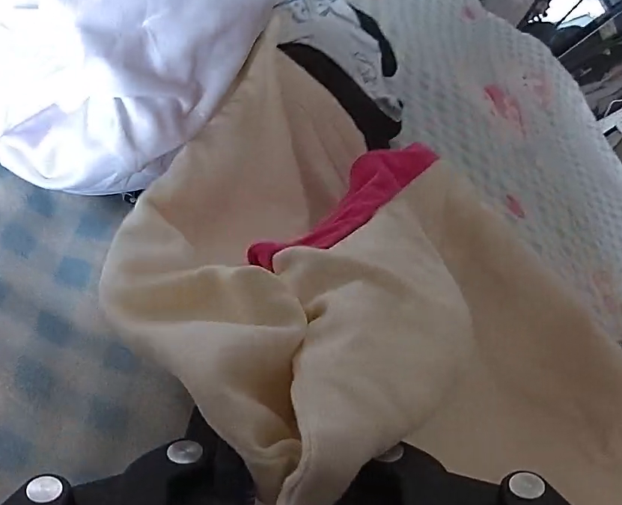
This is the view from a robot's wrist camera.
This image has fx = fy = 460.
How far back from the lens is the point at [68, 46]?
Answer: The camera is separated from the point at [68, 46] by 171mm.
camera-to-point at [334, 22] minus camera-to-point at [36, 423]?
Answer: Relative to the point at [36, 423], the point at [334, 22] is further back by 295mm.
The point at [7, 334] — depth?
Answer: In this image, the depth of the point at [7, 334] is roughly 151mm.
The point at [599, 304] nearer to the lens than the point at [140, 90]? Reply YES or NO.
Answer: NO
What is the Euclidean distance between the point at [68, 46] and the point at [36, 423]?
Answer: A string stretched from the point at [68, 46] to the point at [36, 423] would measure 160mm.
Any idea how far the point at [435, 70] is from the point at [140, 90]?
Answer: The distance of the point at [435, 70] from the point at [140, 90] is about 580mm.
